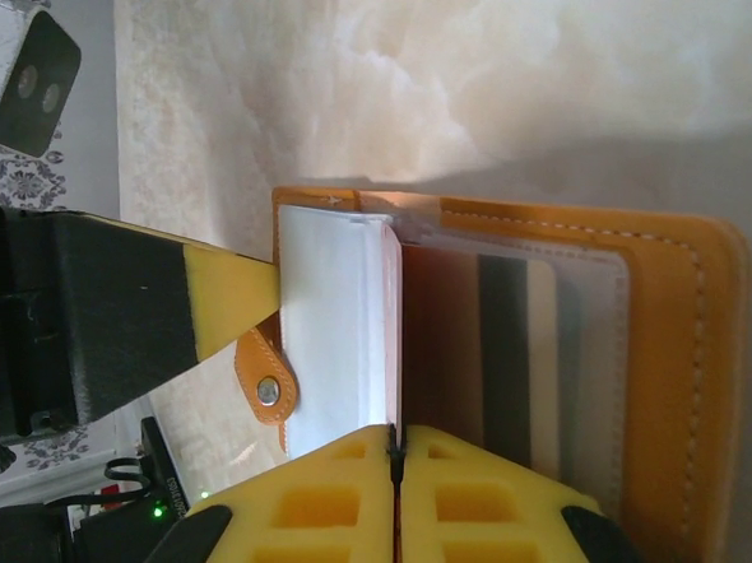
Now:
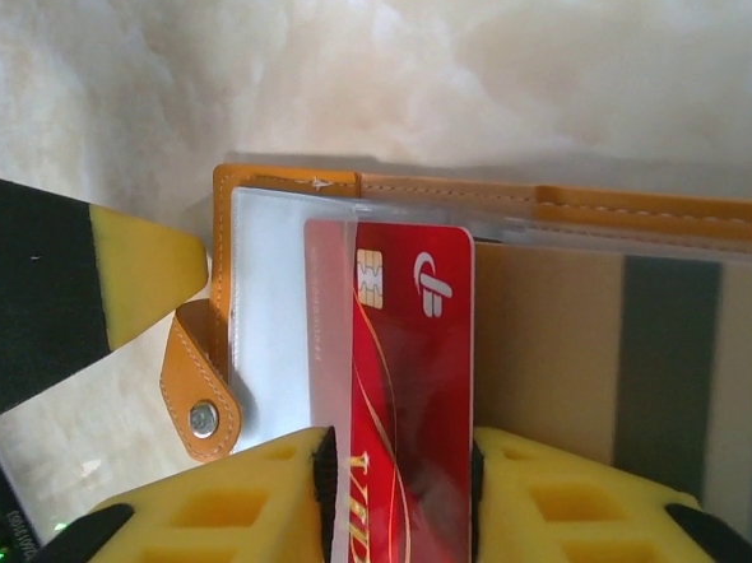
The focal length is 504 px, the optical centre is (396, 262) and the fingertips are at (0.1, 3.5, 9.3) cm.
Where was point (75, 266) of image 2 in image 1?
[173, 294]
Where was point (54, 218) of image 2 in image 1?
[158, 256]
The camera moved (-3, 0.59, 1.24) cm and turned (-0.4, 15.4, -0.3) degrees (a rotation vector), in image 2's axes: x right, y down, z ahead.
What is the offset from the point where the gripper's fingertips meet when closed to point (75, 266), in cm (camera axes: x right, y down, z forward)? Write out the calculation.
In image 1: (173, 294)
Lens distortion: small
Without the rotation = (173, 294) rotated by (0.4, -15.4, 0.3) degrees = (-16, 294)
Shift in x = -16 - 75 = -91 px
Pixels from centre = -16 - 396 = -412 px
Depth = (focal length * move right - pixels from centre * move ahead) / shift = (504 * (-3) - (-412) * 1.24) / (-91) = (-1512 - (-510.88)) / (-91) = -1001.12 / (-91) = 11.0 cm
Right of the camera = (x - centre x) * depth / focal length = (75 - 396) * 11.0 / 504 = -7.0 cm
Down from the camera = (y - centre y) * depth / focal length = (266 - 262) * 11.0 / 504 = 0.1 cm
Offset = (right, down, depth) - fingertips = (-7.0, 0.1, 11.0) - (0.1, 3.5, 9.3) = (-7.1, -3.4, 1.7) cm
Between the fingers? no
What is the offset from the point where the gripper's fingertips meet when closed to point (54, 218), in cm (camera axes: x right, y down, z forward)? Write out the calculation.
In image 1: (158, 256)
Lens distortion: small
Without the rotation = (158, 256) rotated by (0.4, -15.4, 0.3) degrees = (-37, 249)
Shift in x = -37 - 54 = -91 px
Pixels from centre = -37 - 396 = -433 px
Depth = (focal length * move right - pixels from centre * move ahead) / shift = (504 * (-3) - (-433) * 1.24) / (-91) = (-1512 - (-536.92)) / (-91) = -975.08 / (-91) = 10.7 cm
Right of the camera ~ -7.4 cm
Down from the camera ~ -1.0 cm
Offset = (right, down, depth) - fingertips = (-7.4, -1.0, 10.7) - (0.1, 3.5, 9.3) = (-7.5, -4.5, 1.4) cm
Between the fingers? no
